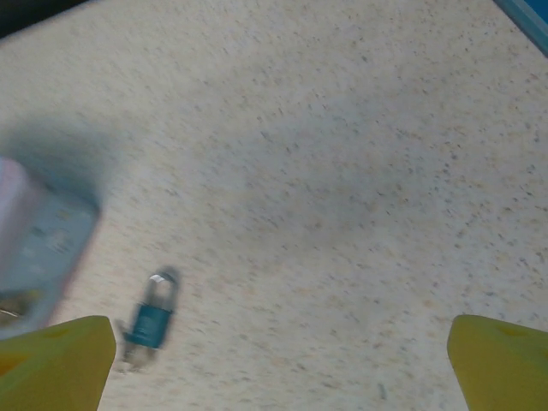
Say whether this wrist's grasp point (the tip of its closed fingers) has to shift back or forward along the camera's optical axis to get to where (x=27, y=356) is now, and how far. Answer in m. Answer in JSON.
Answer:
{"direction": "back", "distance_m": 0.023}

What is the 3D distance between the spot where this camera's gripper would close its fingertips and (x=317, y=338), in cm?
12.2

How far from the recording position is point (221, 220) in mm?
246

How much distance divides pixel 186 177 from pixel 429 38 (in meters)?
0.226

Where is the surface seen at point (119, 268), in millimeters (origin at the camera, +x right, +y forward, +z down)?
(-116, 248, 44)

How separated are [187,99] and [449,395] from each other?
11.27 inches

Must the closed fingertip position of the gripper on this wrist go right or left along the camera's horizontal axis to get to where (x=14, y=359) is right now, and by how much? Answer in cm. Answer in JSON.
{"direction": "left", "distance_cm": 5.7}

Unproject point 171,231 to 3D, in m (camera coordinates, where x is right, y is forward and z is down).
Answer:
(-0.077, 0.250, 0.017)

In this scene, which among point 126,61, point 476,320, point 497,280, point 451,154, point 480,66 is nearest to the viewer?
point 476,320

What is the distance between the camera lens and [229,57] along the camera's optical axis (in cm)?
30.3

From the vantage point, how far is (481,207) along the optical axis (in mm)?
213

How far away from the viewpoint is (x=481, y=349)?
0.079m

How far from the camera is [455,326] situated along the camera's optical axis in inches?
3.58

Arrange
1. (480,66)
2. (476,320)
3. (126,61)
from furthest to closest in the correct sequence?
(126,61) > (480,66) > (476,320)

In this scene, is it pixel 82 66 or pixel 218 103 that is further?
pixel 82 66

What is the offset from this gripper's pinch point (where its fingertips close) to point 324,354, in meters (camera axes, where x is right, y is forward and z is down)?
(0.028, 0.107, 0.053)

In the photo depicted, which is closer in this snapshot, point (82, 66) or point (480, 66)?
point (480, 66)

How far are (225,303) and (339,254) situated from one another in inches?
3.23

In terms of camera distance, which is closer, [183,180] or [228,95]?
[183,180]

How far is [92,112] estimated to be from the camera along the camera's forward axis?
312 millimetres

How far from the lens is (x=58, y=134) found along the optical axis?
1.019 ft

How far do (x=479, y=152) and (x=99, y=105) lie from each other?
322mm

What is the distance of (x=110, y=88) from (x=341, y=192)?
243mm

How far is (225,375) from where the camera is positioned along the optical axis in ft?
0.679

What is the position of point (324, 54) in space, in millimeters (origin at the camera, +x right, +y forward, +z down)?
(41, 283, -131)

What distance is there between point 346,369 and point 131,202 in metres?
0.199

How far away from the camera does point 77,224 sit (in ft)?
0.813
